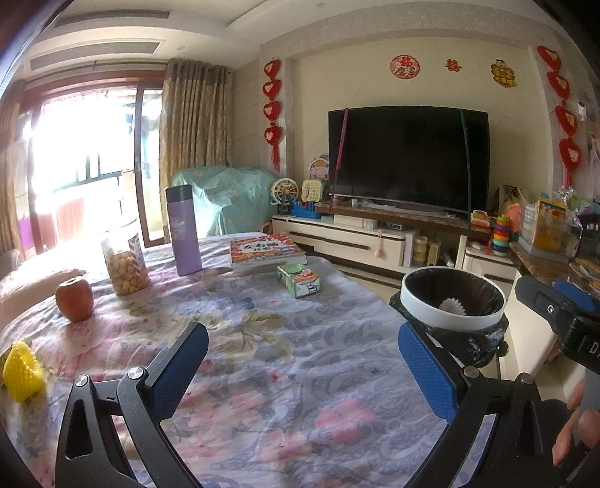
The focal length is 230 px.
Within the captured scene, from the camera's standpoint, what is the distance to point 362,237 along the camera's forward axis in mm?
1531

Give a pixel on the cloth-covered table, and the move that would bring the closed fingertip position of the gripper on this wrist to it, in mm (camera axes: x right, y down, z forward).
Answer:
(262,338), offset (-53, 70, 155)

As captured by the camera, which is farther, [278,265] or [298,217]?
[298,217]

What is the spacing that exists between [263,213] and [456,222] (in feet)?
4.957

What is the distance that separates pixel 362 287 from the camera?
1.282 ft

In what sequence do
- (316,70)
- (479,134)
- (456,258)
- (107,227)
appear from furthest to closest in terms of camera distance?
1. (316,70)
2. (456,258)
3. (479,134)
4. (107,227)

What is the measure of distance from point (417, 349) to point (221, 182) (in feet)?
7.282

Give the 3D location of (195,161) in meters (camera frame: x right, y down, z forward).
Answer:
(-1.221, -1.085, 2.256)

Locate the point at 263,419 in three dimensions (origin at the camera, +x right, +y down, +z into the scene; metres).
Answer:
(-0.037, 0.149, 0.174)

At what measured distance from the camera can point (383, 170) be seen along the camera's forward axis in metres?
1.483

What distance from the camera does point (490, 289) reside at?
330 mm

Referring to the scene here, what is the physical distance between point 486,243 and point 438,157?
2.044ft

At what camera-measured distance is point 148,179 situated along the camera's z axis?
2.011 m

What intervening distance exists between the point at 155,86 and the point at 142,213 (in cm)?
146.1

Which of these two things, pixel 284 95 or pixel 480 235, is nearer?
pixel 480 235

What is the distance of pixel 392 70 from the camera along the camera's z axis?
4.226ft

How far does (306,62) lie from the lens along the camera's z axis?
5.515 ft

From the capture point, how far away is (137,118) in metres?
1.633
